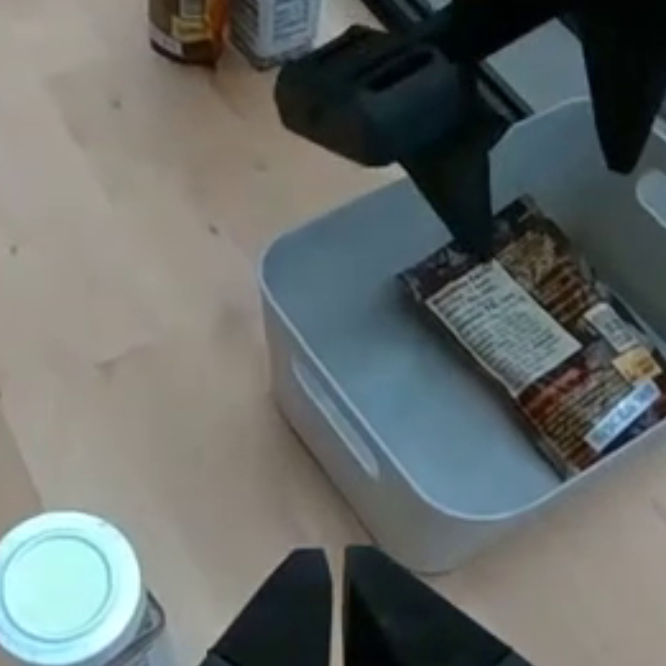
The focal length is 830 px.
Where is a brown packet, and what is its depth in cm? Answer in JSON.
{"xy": [549, 338], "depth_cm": 36.9}
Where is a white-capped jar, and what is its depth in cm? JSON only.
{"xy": [75, 618], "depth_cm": 22.2}
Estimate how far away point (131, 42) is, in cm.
49.4
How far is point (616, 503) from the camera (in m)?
0.359
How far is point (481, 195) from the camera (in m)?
0.282
